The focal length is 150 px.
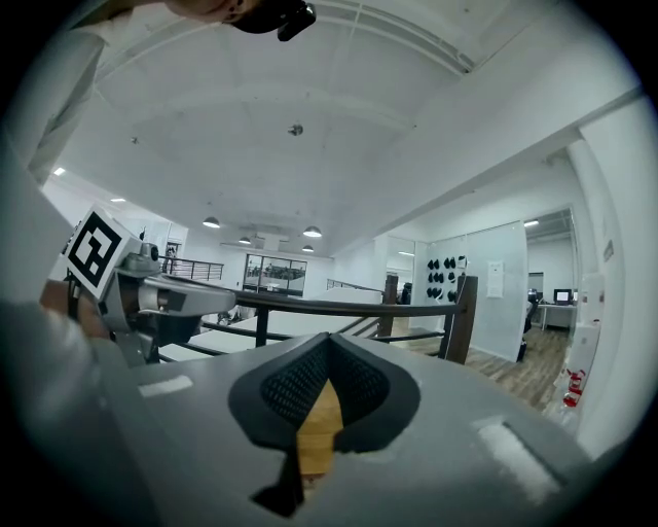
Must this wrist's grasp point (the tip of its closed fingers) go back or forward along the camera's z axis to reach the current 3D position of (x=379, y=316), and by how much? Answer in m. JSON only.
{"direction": "forward", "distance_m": 0.805}

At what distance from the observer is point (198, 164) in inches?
105.56

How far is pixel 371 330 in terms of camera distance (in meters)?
2.406

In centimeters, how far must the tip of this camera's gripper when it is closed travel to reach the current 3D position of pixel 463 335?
162.6

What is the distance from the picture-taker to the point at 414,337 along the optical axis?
0.959 meters

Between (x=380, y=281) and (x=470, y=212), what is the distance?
2.517m

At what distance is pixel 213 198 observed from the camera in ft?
13.164

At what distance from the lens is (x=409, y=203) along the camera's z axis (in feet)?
6.433

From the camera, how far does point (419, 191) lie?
69.02 inches

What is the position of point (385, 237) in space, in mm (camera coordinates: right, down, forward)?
(1332, -508, 3580)

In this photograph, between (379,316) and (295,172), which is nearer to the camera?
(379,316)

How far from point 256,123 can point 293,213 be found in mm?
3074

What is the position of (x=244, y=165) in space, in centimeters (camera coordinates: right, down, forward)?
(-190.9, -208.9, 292.1)

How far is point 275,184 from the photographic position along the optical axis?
11.821ft

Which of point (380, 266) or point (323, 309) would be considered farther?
point (380, 266)

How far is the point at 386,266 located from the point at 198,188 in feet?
18.303

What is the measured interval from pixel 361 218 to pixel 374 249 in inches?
32.35

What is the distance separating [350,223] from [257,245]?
3.600 metres

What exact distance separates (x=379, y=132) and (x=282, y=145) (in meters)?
1.773

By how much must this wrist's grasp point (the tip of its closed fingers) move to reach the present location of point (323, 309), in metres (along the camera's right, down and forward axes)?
(-0.026, 0.226, 0.720)

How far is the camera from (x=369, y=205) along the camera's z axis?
3242 mm

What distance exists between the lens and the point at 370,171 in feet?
9.947

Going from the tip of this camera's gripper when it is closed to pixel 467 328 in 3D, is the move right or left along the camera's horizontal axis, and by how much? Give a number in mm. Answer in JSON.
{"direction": "right", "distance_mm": 1226}

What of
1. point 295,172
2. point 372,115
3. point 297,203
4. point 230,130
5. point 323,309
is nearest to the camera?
point 323,309

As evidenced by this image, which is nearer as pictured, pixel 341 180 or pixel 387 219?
pixel 387 219

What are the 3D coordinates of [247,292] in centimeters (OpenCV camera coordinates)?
(-44.1, 18.5, 76.7)

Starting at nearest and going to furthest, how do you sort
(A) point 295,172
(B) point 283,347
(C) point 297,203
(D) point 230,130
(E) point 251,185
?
(B) point 283,347 → (D) point 230,130 → (A) point 295,172 → (E) point 251,185 → (C) point 297,203
